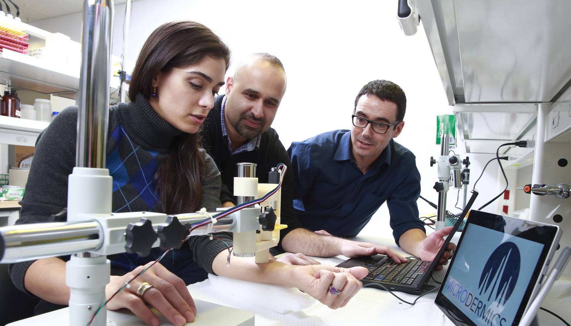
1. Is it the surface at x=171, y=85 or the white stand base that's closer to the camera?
the white stand base
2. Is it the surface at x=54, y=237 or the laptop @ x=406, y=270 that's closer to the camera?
the surface at x=54, y=237
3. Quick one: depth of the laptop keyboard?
about 1072 mm
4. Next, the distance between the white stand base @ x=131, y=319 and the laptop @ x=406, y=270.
about 651 mm
